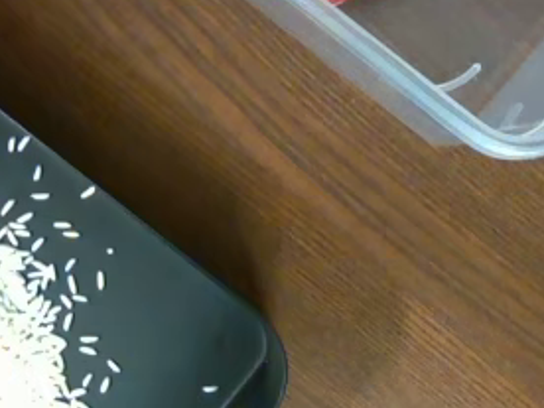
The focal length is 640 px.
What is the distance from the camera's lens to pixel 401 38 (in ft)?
0.805

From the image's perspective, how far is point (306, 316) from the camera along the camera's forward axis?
0.247 m

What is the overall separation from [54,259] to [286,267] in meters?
0.088

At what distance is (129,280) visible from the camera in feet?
0.807

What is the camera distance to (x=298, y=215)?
247 mm

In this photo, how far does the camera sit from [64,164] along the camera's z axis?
24.7cm

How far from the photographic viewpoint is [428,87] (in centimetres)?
14.7

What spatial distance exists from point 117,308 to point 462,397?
0.137 metres

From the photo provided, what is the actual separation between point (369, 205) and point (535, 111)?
7.3 cm

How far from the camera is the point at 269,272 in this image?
248 millimetres

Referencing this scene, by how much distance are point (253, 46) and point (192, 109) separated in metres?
0.034

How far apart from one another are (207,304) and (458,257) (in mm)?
98

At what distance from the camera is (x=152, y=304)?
0.805ft

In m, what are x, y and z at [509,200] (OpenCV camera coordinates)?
(0.092, -0.002, 0.242)

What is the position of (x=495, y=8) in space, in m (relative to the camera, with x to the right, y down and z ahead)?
(0.086, -0.075, 0.243)

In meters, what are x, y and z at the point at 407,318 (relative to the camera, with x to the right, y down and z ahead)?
(0.053, 0.044, 0.244)

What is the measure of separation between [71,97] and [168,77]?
3.8cm

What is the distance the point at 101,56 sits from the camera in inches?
9.99
